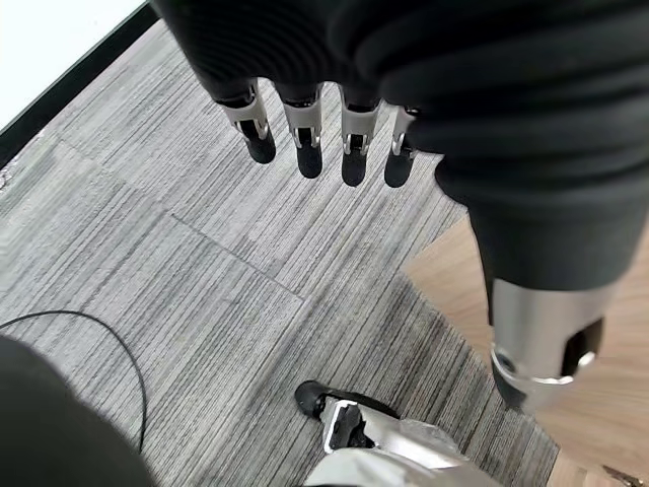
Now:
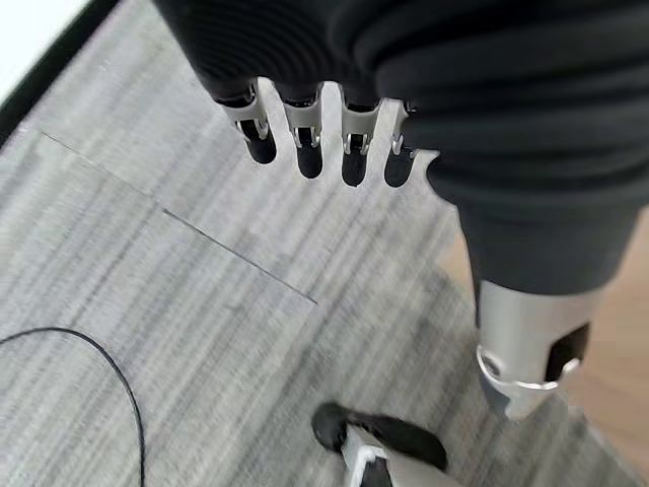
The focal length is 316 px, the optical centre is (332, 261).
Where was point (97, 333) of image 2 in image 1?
[105, 318]
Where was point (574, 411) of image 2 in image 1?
hidden
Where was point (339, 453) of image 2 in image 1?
[317, 419]
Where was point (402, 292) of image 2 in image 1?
[374, 293]
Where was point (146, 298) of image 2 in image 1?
[153, 290]
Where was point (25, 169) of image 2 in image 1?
[42, 170]
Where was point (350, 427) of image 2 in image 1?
[328, 398]
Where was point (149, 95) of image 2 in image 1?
[164, 117]
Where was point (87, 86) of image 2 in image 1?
[106, 103]
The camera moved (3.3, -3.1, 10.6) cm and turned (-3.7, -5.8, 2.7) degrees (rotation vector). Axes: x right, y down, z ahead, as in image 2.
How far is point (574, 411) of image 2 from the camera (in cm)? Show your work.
In image 1: hidden, so can't triangulate
Depth by eye ≈ 44.9 cm
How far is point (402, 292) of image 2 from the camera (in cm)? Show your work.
In image 1: (374, 293)
Lens distortion: small
With the camera's turn undone = (374, 293) rotated by (3.7, 5.8, -2.7) degrees = (408, 270)
Shift in y = 270 - 292 = -22 px
Pixels from centre = 270 - 261 = 9 px
Depth = (focal length × move down - pixels from centre × move ahead) / shift = (316 × (-3.1) - 9 × 10.6) / (-22) = (-979.6 - 95.4) / (-22) = -1075 / (-22) = 48.9 cm
